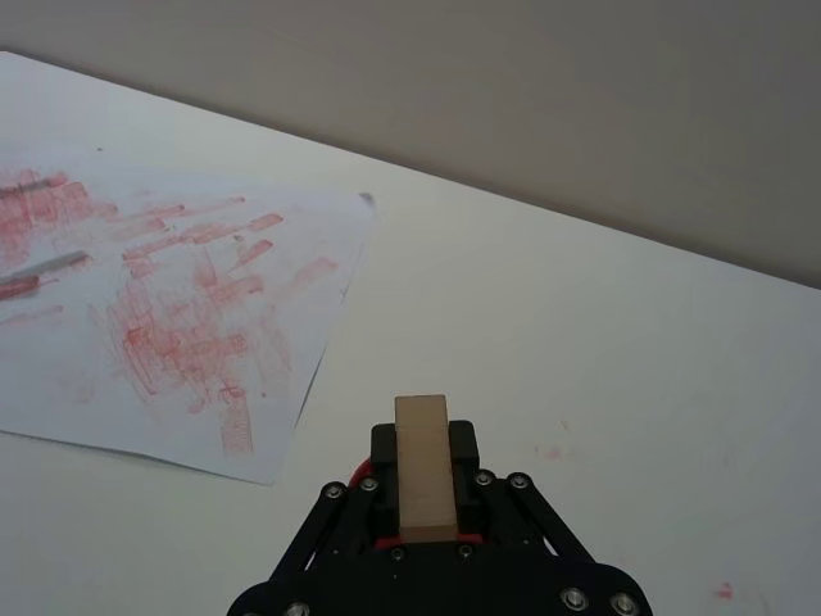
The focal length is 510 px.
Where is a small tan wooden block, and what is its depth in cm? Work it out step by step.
Pixel: (423, 443)
Endpoints: (397, 470), (450, 467)
Span in the image = √((450 - 397)² + (470 - 467)²) = 53 px
Physical span ≈ 1.6 cm
Depth = focal length × physical span / span in the image = 510 × 1.6 / 53 = 15.4 cm
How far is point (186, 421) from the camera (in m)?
0.231
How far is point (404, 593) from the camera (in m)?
0.101
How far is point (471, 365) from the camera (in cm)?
26.4
